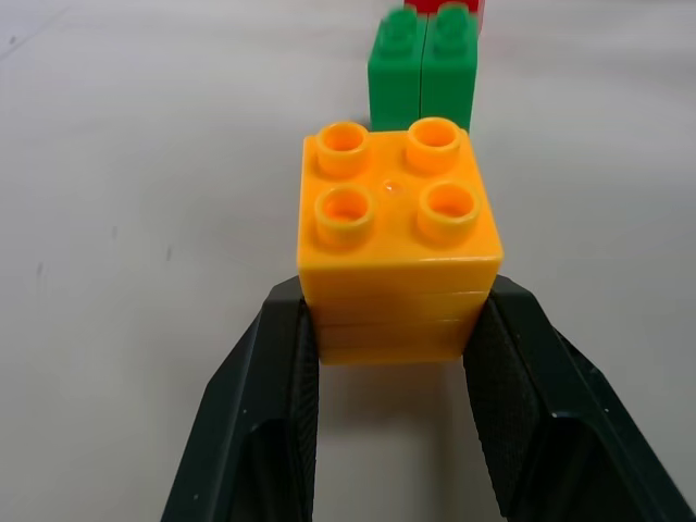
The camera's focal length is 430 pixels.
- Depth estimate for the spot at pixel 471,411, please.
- about 8.9 cm
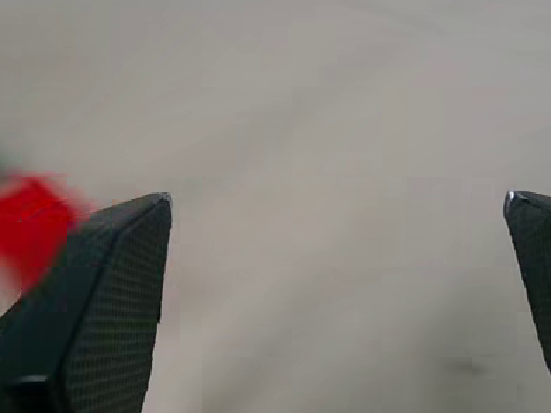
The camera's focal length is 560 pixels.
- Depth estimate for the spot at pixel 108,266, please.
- about 7.0 cm
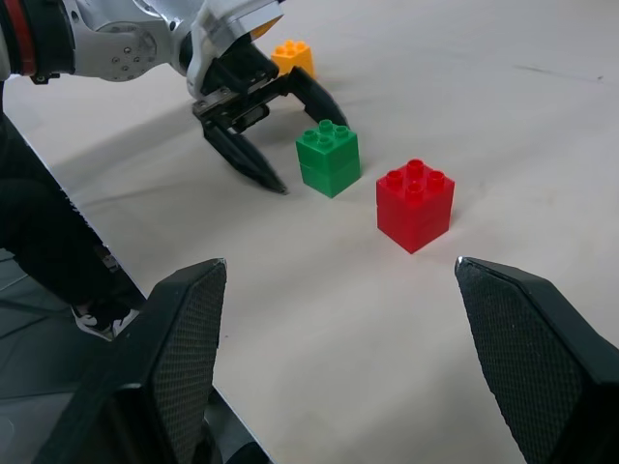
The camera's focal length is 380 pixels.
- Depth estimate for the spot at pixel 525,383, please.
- about 7.1 cm
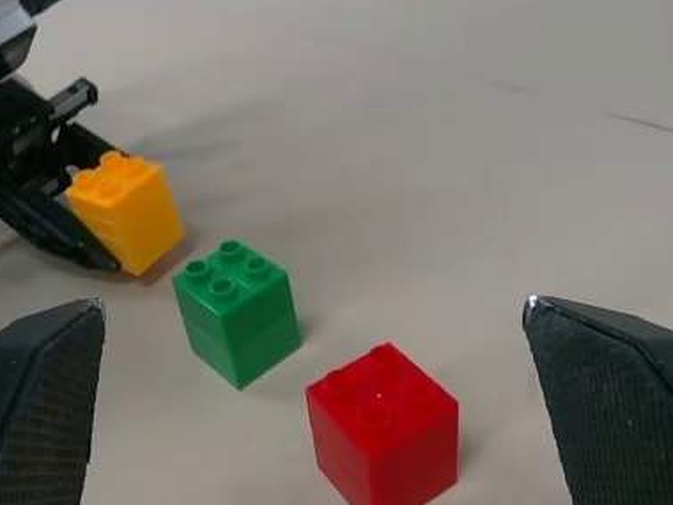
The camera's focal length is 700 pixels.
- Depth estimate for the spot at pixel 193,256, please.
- about 30.5 cm
